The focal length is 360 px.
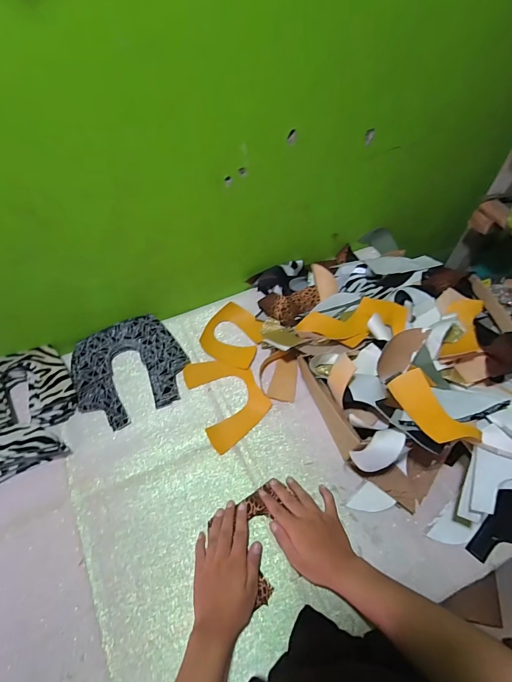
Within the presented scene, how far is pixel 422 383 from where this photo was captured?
0.510m

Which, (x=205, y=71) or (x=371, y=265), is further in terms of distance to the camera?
(x=371, y=265)

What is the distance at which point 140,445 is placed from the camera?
0.601m

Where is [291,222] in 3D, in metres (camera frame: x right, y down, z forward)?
(0.067, -0.223, 0.678)

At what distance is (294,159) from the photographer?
1.890 ft

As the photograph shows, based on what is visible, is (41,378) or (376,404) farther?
(41,378)

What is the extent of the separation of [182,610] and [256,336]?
0.443 m

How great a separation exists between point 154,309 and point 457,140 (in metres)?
0.698

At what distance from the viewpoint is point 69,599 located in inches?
19.23

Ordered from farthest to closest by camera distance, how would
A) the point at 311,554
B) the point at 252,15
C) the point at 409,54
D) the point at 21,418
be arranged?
the point at 21,418 → the point at 409,54 → the point at 311,554 → the point at 252,15

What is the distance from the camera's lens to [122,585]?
1.623 feet

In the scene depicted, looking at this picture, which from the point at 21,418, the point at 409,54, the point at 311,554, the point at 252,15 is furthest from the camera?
the point at 21,418

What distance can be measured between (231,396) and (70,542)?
0.322 meters

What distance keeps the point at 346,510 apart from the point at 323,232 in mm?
518

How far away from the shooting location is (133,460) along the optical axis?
23.17 inches

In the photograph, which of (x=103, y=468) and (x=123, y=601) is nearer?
(x=123, y=601)

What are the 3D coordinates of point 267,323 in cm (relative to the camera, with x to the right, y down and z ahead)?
(2.3, -3.4, 70.8)

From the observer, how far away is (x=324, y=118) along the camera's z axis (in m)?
0.551

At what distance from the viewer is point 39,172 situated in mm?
474

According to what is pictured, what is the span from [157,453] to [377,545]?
0.361m

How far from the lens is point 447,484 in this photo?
56.3cm

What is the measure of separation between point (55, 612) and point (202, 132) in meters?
0.676

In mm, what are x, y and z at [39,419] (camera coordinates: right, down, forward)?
(-360, 131, 603)
